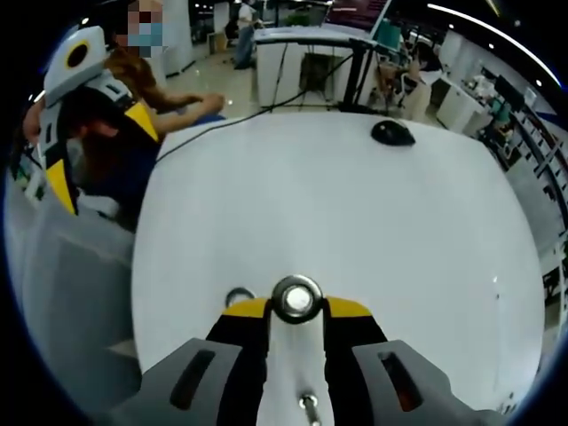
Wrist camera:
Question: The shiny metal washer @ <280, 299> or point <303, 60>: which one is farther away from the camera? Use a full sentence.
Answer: Between point <303, 60> and the shiny metal washer @ <280, 299>, the one that lies farther from the camera is point <303, 60>.

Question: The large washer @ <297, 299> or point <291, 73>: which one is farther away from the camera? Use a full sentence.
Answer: Between point <291, 73> and the large washer @ <297, 299>, the one that lies farther from the camera is point <291, 73>.

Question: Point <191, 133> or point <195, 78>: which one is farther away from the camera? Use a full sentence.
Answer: Between point <195, 78> and point <191, 133>, the one that lies farther from the camera is point <195, 78>.

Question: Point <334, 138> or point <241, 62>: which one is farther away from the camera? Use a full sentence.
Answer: Between point <241, 62> and point <334, 138>, the one that lies farther from the camera is point <241, 62>.

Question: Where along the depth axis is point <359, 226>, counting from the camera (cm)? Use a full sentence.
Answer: As far as I can tell, point <359, 226> is 22.8 centimeters from the camera.

